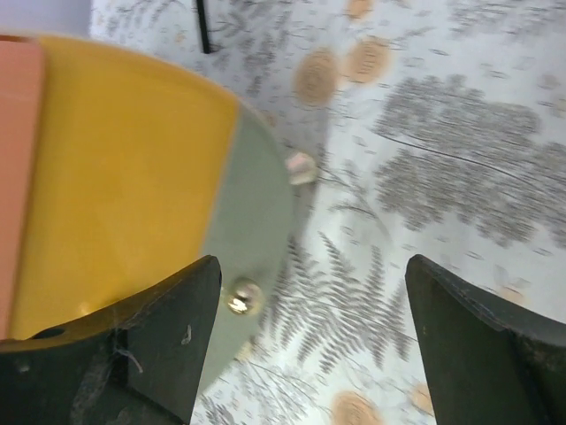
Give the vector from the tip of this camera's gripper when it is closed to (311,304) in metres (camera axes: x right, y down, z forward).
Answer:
(0.009, 0.046, 0.127)

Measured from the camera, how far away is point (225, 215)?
0.202 m

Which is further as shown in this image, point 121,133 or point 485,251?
point 485,251

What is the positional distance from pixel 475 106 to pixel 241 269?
0.161 meters

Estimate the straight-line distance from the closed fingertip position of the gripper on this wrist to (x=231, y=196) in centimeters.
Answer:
6.9

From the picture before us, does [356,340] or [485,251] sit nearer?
[485,251]

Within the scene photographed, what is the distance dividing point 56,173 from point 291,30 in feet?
0.683

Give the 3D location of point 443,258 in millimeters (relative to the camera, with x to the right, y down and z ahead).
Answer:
(92, 27, 212)

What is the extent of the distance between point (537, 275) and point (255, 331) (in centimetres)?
21.1

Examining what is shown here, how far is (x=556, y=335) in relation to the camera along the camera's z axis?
0.219ft

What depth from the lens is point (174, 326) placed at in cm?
10.4

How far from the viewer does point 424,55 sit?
21.9 centimetres

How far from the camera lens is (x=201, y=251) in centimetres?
19.8

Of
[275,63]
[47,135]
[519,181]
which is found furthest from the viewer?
[275,63]

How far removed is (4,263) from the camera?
0.461ft

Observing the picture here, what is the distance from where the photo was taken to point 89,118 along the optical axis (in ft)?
0.462

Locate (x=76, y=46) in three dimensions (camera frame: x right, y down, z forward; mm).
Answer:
(-68, -55, 131)

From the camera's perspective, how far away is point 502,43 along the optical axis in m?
0.191

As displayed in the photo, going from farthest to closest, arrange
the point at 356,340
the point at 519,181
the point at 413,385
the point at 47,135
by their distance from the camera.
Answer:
1. the point at 356,340
2. the point at 413,385
3. the point at 519,181
4. the point at 47,135

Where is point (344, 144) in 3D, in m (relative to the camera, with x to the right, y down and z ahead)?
(0.042, -0.045, 0.256)

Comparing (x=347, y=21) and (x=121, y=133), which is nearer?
(x=121, y=133)

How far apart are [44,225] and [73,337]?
3.39 inches

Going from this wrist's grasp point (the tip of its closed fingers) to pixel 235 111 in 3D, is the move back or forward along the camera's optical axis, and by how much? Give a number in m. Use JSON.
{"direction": "forward", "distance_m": 0.033}

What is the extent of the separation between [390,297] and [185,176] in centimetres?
14.3

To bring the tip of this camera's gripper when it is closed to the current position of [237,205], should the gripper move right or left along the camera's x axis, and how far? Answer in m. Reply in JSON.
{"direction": "left", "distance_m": 0.035}

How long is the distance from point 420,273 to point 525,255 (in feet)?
0.316

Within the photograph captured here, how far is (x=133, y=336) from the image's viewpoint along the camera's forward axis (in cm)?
8.2
